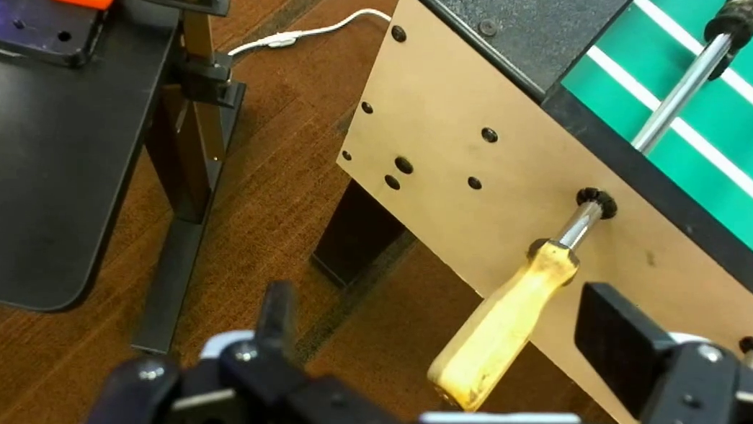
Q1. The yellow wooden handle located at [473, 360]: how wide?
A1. 1.3in

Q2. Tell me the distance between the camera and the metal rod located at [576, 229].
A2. 14.1in

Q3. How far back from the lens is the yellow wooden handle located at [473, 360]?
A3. 12.3in

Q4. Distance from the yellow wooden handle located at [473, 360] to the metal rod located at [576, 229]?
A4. 4.8in

